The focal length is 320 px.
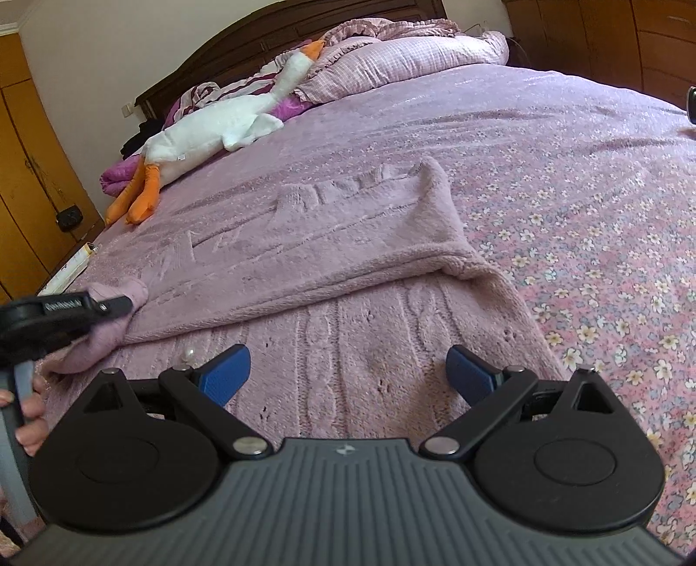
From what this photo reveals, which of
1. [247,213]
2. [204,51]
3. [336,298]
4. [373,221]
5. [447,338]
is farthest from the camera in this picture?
[204,51]

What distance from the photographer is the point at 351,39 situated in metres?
1.065

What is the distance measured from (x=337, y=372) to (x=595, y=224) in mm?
210

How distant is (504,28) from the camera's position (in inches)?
62.72

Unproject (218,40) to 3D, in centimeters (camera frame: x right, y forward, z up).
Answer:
(-81.9, 154.8, 146.3)

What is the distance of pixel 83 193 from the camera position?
6.501ft

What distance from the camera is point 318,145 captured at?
600 mm

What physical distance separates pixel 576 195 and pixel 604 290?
0.117 meters

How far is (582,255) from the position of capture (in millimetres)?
173

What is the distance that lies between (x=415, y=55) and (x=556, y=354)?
121.6 cm

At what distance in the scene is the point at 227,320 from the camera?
22.6cm

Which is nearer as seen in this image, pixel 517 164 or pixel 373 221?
pixel 373 221

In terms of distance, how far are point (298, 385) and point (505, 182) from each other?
9.75 inches

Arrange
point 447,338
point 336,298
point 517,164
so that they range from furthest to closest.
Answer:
point 517,164
point 336,298
point 447,338

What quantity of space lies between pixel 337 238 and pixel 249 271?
7.8 centimetres

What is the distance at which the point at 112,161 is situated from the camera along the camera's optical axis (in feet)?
6.361

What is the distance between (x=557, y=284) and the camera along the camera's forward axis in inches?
6.53

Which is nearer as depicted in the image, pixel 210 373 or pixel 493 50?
pixel 210 373

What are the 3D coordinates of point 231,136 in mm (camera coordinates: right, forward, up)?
(-405, 1010, 472)

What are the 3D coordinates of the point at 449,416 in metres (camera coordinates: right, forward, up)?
(0.045, 0.128, -0.063)

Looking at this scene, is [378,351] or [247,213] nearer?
[378,351]

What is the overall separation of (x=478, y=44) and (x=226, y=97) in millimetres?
1233

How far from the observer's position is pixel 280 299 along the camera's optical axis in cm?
22.0
